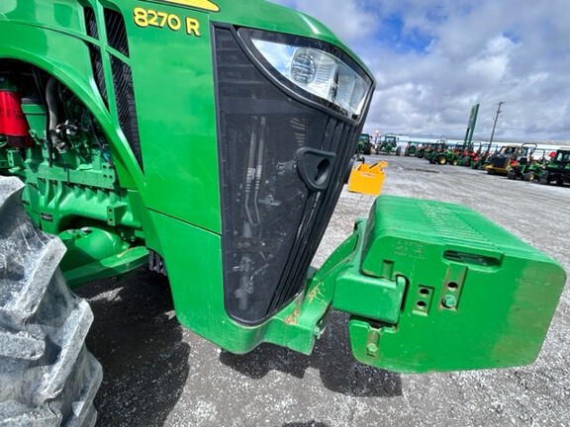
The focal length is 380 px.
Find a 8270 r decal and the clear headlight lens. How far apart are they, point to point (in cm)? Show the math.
8270 r decal: at (165, 21), depth ≈ 119.8 cm
Clear headlight lens: at (318, 73), depth ≈ 125.3 cm
Gap in the image plane ≈ 51.1 cm
Depth gap = 125.3 - 119.8 = 5.5 cm
Straight-line distance = √(gap in the image plane² + depth gap²) = √(51.1² + 5.5²) = 51.4 cm
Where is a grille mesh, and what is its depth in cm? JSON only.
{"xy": [268, 185], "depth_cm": 132.4}
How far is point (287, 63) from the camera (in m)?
1.212
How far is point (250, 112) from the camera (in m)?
1.241
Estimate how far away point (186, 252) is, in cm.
139.2
